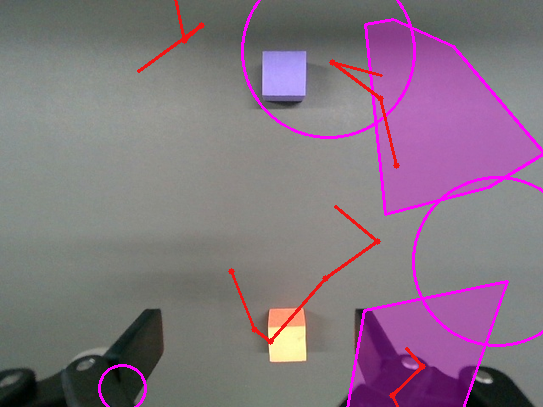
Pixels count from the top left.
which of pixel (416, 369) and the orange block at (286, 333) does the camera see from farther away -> the orange block at (286, 333)
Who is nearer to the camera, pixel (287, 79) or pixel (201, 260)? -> pixel (287, 79)
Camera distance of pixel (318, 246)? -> 0.560 m
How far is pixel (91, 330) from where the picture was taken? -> 0.595 m
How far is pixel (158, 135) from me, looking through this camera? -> 0.531 m
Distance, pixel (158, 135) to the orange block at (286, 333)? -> 0.380 m
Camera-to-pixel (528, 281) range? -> 0.564 m
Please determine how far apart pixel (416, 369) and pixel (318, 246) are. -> 0.461 m
